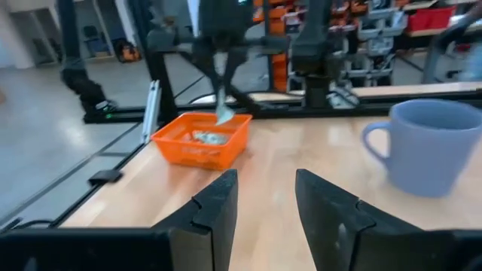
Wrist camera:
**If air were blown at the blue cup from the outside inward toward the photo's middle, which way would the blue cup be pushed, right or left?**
left

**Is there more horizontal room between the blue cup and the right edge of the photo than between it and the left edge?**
no

